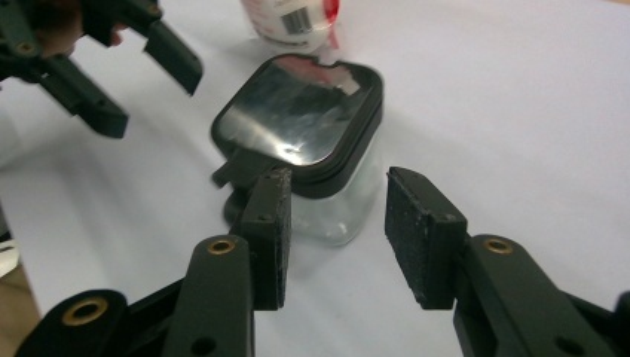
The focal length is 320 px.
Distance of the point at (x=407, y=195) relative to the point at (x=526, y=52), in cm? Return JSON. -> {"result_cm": 26.5}
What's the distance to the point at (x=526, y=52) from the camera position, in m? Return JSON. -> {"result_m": 0.272}
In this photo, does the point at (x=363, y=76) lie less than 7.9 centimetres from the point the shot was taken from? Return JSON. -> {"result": false}
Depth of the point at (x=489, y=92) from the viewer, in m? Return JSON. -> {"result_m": 0.255}
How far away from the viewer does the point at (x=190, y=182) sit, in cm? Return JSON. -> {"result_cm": 26.2}
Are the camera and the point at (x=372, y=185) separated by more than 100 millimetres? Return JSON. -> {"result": true}
